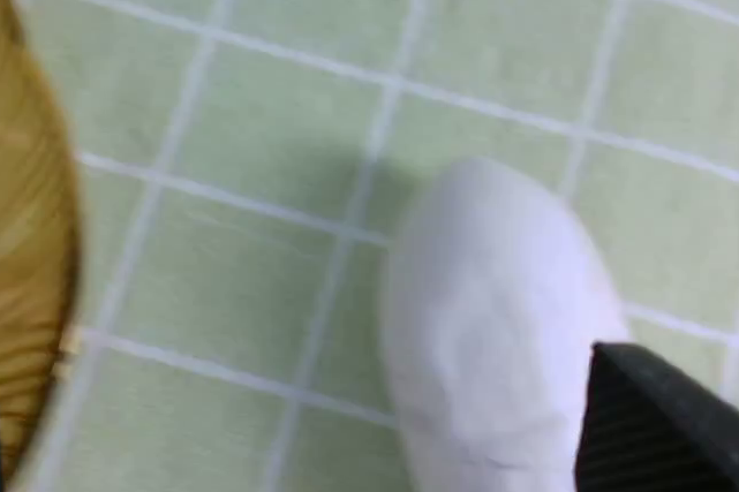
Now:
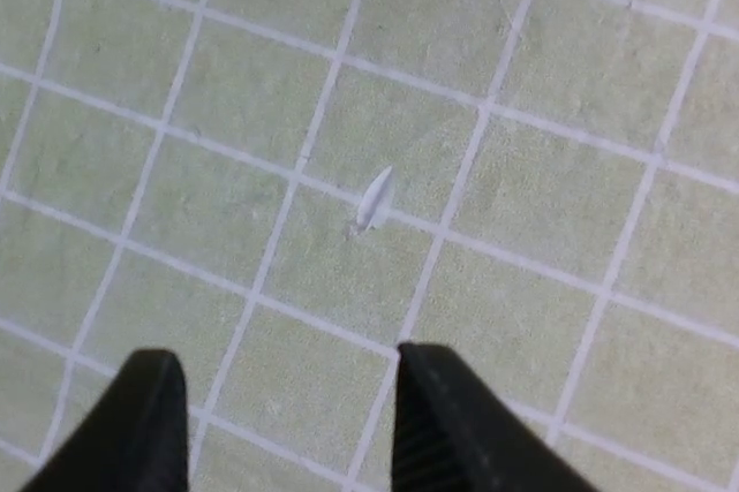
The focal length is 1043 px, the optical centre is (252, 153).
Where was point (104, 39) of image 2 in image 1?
out of view
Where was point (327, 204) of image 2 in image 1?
out of view
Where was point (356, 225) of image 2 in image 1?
out of view
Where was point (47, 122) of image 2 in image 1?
out of view
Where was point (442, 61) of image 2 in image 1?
out of view
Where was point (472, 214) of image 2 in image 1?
out of view
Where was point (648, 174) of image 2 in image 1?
out of view
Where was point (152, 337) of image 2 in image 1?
out of view
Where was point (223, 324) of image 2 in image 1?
out of view
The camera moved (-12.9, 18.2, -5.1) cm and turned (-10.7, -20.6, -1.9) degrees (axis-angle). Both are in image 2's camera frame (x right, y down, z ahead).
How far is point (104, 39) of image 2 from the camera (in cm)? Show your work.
Match in image 1: out of view, so can't triangulate
Depth by eye ≈ 35.0 cm
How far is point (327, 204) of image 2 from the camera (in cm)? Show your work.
Match in image 1: out of view, so can't triangulate
Depth by eye ≈ 32.4 cm
